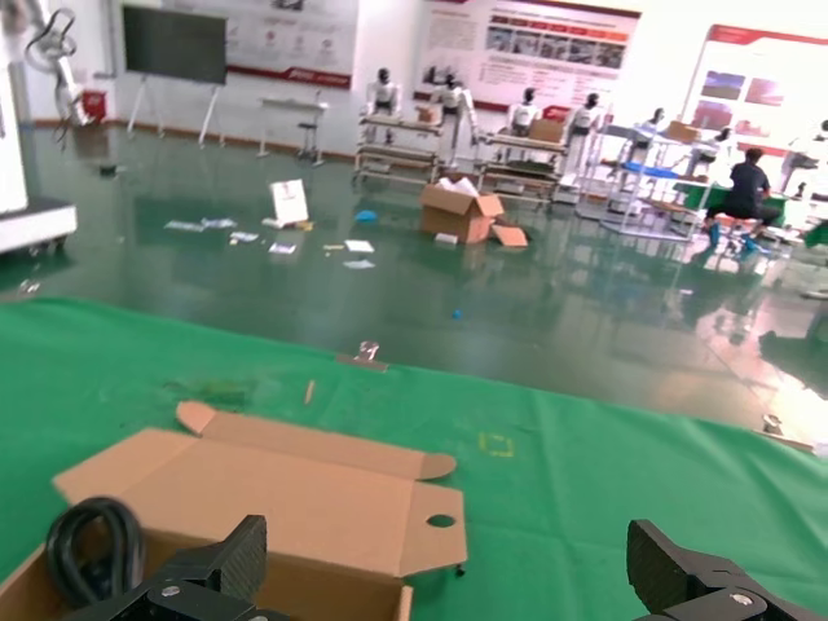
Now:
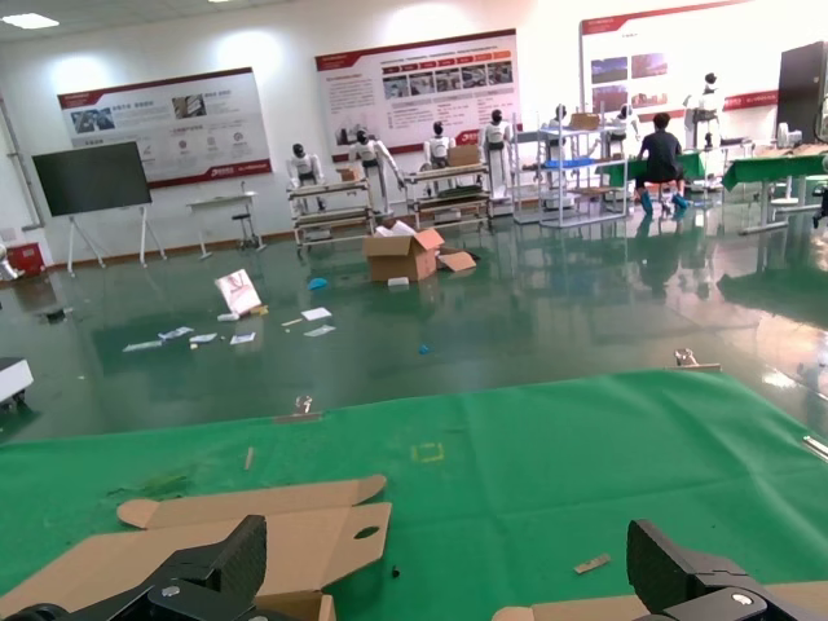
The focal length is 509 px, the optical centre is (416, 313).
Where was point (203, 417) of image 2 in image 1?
[227, 314]
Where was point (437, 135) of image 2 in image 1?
[526, 101]
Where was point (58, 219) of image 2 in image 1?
[131, 75]
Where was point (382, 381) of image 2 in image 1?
[407, 332]
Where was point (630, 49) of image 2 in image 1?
[752, 70]
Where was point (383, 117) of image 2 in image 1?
[477, 66]
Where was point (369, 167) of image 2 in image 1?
[448, 114]
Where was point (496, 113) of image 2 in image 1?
[592, 96]
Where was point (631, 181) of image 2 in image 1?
[705, 208]
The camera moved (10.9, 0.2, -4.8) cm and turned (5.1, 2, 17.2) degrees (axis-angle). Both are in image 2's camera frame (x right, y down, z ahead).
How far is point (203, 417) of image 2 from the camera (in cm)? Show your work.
Match in image 1: (227, 314)
Lens distortion: small
With the camera's turn undone = (227, 314) rotated by (-5.1, -2, -17.2) degrees = (221, 419)
Disparity in x = 221 - 203 = 18 px
Pixels from centre = 221 - 416 = -195 px
Depth = (focal length * move right - pixels from centre * move ahead) / disparity = (509 * 10.9 - (-195) * (-4.8)) / 18 = (5548.1 - 936) / 18 = 4612.1 / 18 = 256.2 cm
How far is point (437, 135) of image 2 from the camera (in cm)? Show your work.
Match in image 1: (526, 101)
Lens distortion: small
With the camera's turn undone = (526, 101) rotated by (-5.1, -2, -17.2) degrees = (446, 133)
Disparity in x = 446 - 437 = 9 px, too small to triangulate
Estimated depth: about 693.0 cm
